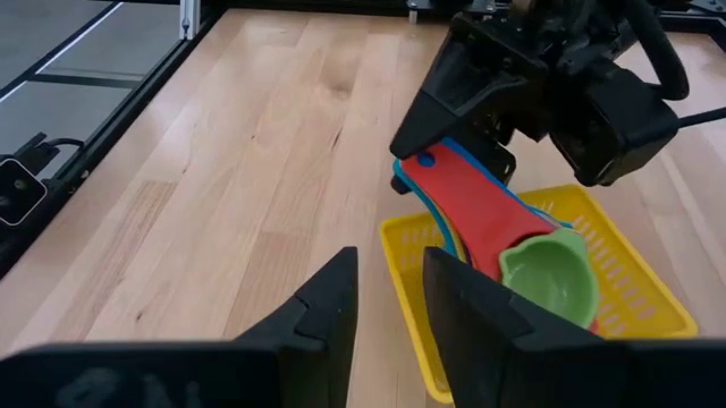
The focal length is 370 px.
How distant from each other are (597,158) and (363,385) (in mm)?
191

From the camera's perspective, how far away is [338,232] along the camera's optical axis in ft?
0.974

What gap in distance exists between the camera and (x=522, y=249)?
0.174 meters

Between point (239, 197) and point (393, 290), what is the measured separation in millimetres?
157

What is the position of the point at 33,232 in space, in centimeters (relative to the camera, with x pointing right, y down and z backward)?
(-26.8, 2.4, -29.7)

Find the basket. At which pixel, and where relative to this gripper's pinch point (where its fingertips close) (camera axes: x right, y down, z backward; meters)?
(635, 297), offset (0.165, 0.042, -0.124)

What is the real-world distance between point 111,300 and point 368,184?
0.215 m

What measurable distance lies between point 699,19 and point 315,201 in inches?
22.88

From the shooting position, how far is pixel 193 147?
0.365m

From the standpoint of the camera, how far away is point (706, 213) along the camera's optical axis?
1.012 feet

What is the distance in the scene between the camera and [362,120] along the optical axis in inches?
15.37

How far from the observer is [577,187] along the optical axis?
0.258 meters

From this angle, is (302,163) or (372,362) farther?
(302,163)

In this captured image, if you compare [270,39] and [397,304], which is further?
[270,39]

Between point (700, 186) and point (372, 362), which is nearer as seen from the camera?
point (372, 362)

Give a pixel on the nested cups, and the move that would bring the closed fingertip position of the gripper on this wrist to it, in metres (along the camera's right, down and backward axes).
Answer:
(498, 227), offset (0.056, -0.007, -0.071)

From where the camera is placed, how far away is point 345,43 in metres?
0.493

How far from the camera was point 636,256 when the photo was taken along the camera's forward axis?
0.755 ft

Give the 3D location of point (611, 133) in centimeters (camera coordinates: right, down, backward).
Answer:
(13.3, -3.8, -19.4)
